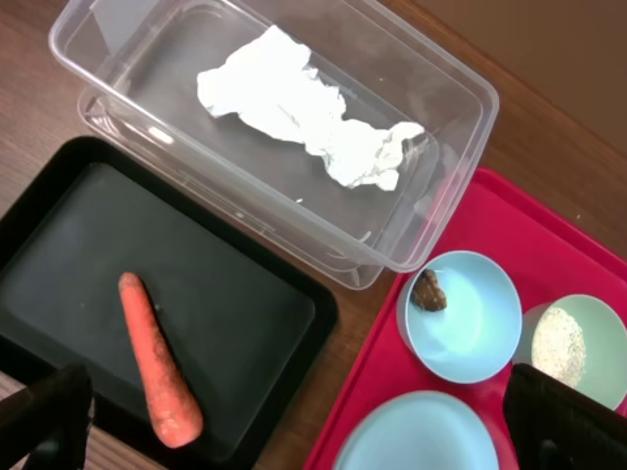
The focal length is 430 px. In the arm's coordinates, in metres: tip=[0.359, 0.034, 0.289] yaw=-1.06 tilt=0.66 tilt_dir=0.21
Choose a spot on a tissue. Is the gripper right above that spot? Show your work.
Tissue: pixel (265, 86)
Where the gripper would land: (227, 327)
Gap right in the image ~ 0.025 m
Gap up in the image ~ 0.220 m
Image right, in the arm's axes = (cos(yaw), sin(yaw)) = (cos(-1.06), sin(-1.06)) = (0.489, -0.872)
Image up, in the arm's axes = (-sin(yaw), cos(yaw)) = (0.872, 0.489)
Move = gap right * image right + gap up * image up = 0.025 * (0.489, -0.872) + 0.220 * (0.872, 0.489) = (0.204, 0.086) m
Target = tip + move = (0.359, 0.034) + (0.204, 0.086) = (0.563, 0.120) m
Length of the move = sqrt(0.204**2 + 0.086**2) = 0.221 m
Lined up (within 0.02 m)? 0.221 >= 0.02, so no
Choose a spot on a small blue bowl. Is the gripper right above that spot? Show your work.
Small blue bowl: pixel (463, 338)
Where the gripper would land: (227, 327)
Gap right in the image ~ 0.235 m
Gap up in the image ~ -0.012 m
Image right, in the arm's axes = (cos(yaw), sin(yaw)) = (cos(-1.06), sin(-1.06)) = (0.489, -0.872)
Image up, in the arm's axes = (-sin(yaw), cos(yaw)) = (0.872, 0.489)
Move = gap right * image right + gap up * image up = 0.235 * (0.489, -0.872) + (-0.012) * (0.872, 0.489) = (0.104, -0.211) m
Target = tip + move = (0.359, 0.034) + (0.104, -0.211) = (0.463, -0.177) m
Length of the move = sqrt(0.104**2 + (-0.211)**2) = 0.235 m
Lined up (within 0.02 m)? 0.235 >= 0.02, so no
